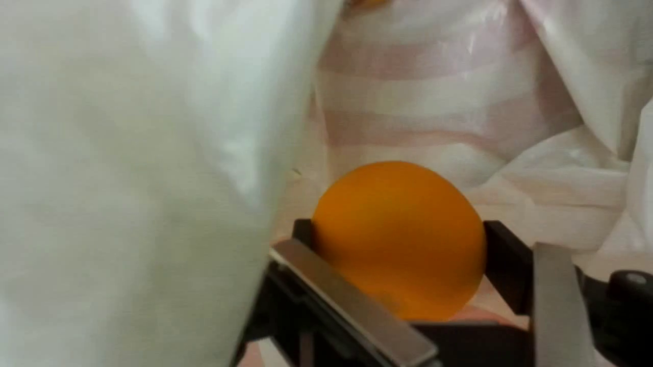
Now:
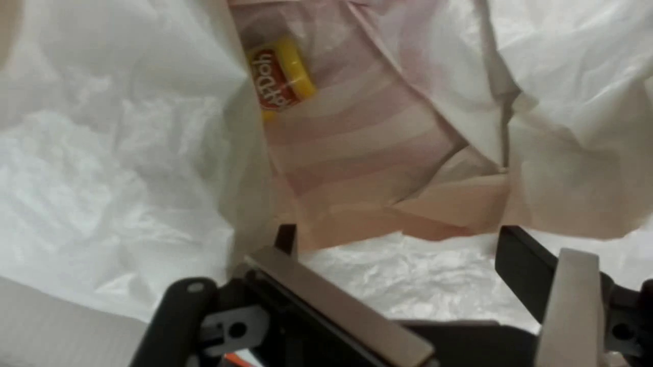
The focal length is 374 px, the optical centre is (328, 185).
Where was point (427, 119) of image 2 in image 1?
[523, 78]
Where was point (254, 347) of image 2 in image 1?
on the gripper
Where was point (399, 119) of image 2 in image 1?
[485, 72]
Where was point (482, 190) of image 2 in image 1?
[582, 189]
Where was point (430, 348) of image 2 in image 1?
on the gripper
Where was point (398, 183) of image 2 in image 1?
[463, 166]
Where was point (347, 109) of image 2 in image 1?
[421, 43]
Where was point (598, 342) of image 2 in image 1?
on the gripper
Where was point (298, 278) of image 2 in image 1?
on the gripper
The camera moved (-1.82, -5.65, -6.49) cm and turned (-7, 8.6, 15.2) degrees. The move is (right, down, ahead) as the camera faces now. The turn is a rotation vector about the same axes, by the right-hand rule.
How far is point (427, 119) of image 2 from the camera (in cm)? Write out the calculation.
In image 1: (523, 78)
Lens distortion: small
Without the rotation = (523, 78) rotated by (7, -8.6, -15.2) degrees = (425, -6)
Shift in y = -6 - 119 = -125 px
Pixels from centre = -6 - 185 = -191 px
Depth = (focal length * move down - pixels from centre * move ahead) / shift = (374 * (-5.65) - (-191) * (-6.49)) / (-125) = (-2113.1 - 1239.59) / (-125) = -3352.69 / (-125) = 26.8 cm
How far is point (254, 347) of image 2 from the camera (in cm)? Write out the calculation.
In image 1: it moves with the camera, so can't triangulate
Depth by eye ~ 11.3 cm
